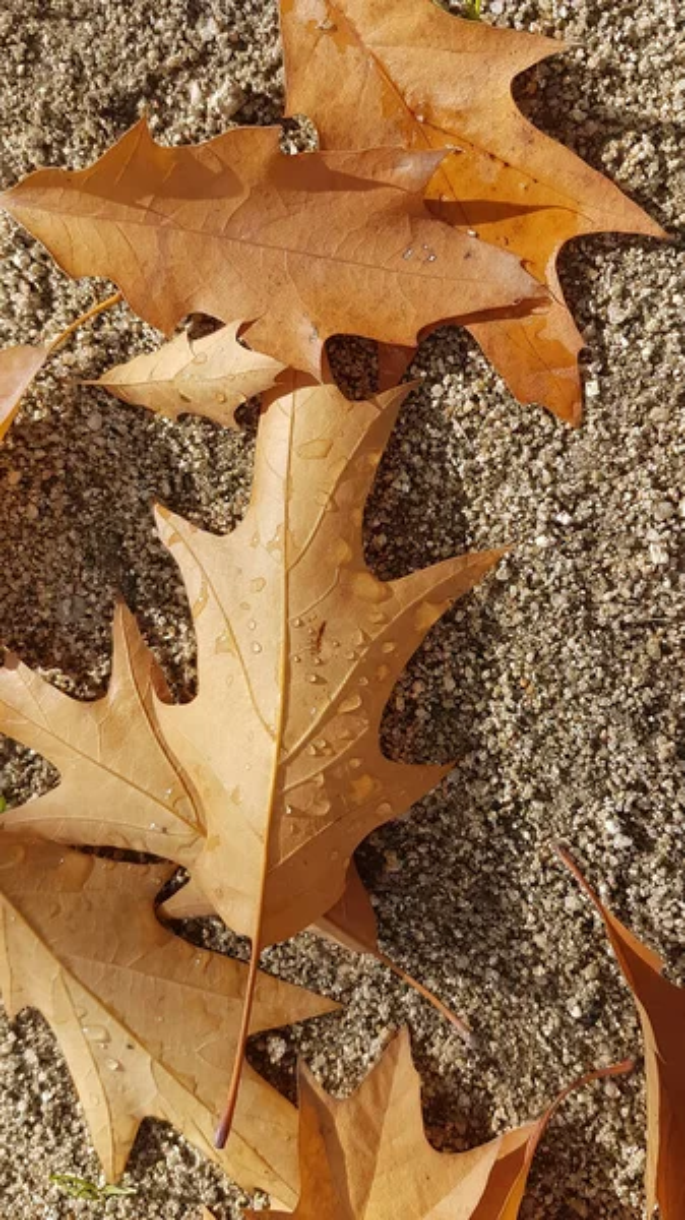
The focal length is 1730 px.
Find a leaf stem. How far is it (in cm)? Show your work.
Pixel: (238, 1052)
Edges: (222, 1147), (257, 942)
Apparent span = sqrt((257 - 222)^2 + (1147 - 942)^2) = 208 px
Actual span ≈ 4.3 cm
Depth = focal length * actual span / apparent span = 1730 * 4.3 / 208 = 35.8 cm
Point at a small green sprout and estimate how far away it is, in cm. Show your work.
Pixel: (90, 1188)
Edges: (51, 1180), (137, 1192)
Apparent span = sqrt((137 - 51)^2 + (1192 - 1180)^2) = 87 px
Actual span ≈ 1.9 cm
Depth = focal length * actual span / apparent span = 1730 * 1.9 / 87 = 37.8 cm
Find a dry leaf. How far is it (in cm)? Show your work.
Pixel: (194, 377)
Edges: (90, 383), (281, 369)
Apparent span = sqrt((281 - 90)^2 + (383 - 369)^2) = 192 px
Actual span ≈ 4.1 cm
Depth = focal length * actual span / apparent span = 1730 * 4.1 / 192 = 36.9 cm
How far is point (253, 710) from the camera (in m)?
0.360
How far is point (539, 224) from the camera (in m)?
0.368
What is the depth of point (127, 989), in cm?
38.1
